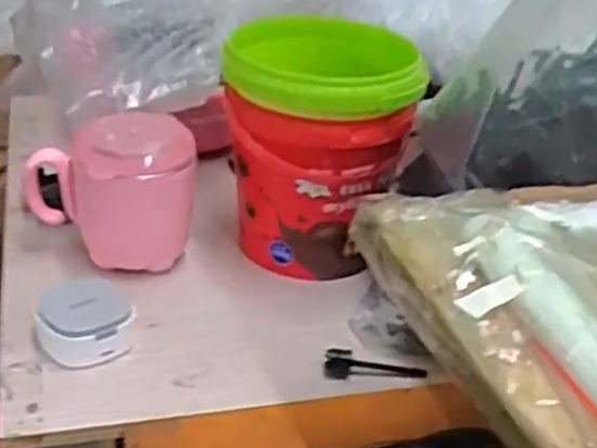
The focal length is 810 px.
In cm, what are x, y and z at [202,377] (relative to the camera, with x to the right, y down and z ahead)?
(-5.7, 9.2, 48.4)

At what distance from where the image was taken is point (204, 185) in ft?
2.184

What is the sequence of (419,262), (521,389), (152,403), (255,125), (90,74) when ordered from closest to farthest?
(521,389) < (419,262) < (152,403) < (255,125) < (90,74)

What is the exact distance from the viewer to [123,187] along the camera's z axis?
1.737 ft

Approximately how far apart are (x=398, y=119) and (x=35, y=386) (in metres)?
0.276

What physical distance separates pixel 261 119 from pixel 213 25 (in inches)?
8.07

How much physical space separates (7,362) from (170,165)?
0.511 feet

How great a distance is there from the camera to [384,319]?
1.725 ft

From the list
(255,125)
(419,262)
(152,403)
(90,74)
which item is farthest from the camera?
(90,74)

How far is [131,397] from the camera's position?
461 millimetres

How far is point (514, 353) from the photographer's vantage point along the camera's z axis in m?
0.284

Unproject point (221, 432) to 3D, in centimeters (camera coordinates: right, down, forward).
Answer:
(-4.3, 11.5, 44.8)

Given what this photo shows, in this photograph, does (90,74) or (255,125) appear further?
(90,74)

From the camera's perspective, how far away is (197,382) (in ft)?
1.575

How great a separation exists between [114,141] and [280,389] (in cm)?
19.5

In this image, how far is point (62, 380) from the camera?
0.478 m

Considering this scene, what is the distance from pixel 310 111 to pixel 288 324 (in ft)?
0.457

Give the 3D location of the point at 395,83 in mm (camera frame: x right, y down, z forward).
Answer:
(61, -88, 514)

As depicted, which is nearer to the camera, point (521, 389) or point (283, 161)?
point (521, 389)

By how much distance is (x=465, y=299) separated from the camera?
30.8 centimetres

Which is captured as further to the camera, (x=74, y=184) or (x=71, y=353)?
(x=74, y=184)

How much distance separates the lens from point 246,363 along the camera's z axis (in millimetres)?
500

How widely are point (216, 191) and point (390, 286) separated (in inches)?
13.19
